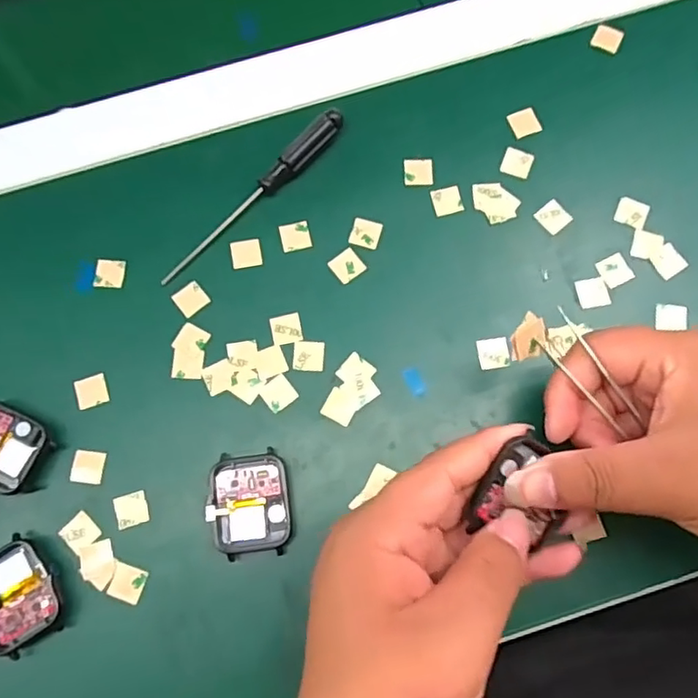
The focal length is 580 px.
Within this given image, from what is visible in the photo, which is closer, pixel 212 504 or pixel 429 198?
pixel 212 504

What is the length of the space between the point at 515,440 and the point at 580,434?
0.117 ft

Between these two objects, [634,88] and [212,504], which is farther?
[634,88]

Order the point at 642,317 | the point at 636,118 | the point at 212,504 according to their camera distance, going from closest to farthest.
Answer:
the point at 212,504, the point at 642,317, the point at 636,118

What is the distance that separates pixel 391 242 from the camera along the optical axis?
0.32 m

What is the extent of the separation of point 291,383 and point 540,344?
123 millimetres

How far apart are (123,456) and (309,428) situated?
0.09m

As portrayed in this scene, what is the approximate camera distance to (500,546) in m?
0.22

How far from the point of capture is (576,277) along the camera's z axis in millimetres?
307

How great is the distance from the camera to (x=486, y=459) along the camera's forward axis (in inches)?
9.20

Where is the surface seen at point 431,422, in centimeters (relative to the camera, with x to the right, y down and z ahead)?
(4.1, 3.7, 29.0)

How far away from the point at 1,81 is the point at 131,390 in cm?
67.3

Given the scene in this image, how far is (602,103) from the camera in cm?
33.2

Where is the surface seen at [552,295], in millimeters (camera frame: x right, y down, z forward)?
(107, -28, 303)

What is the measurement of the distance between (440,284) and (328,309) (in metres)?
0.06

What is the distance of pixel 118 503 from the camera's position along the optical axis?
11.16 inches

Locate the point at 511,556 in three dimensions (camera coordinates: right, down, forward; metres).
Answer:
(0.061, 0.078, 0.217)

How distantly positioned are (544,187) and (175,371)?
222 mm

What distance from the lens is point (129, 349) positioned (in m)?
0.30

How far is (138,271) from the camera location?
1.034ft

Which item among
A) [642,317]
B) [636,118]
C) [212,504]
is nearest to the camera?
[212,504]

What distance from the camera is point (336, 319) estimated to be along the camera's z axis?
0.30 m

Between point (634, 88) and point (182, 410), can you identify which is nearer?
point (182, 410)
